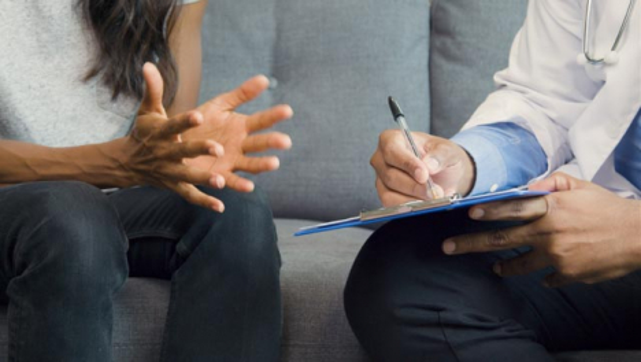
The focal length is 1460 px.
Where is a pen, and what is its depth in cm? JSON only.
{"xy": [408, 137], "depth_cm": 176.4}
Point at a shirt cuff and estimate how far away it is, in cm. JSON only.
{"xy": [484, 161], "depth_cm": 185.1}
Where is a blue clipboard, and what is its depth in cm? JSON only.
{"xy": [418, 210], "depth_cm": 157.9}
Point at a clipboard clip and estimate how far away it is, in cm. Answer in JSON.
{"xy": [407, 207], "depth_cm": 159.4}
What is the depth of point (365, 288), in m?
1.753
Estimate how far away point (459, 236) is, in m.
1.720
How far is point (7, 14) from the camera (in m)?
2.081
